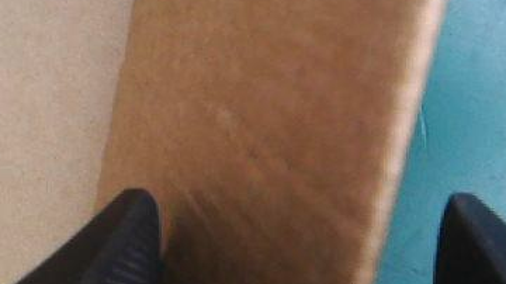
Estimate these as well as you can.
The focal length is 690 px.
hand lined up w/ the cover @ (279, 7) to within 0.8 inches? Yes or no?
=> no
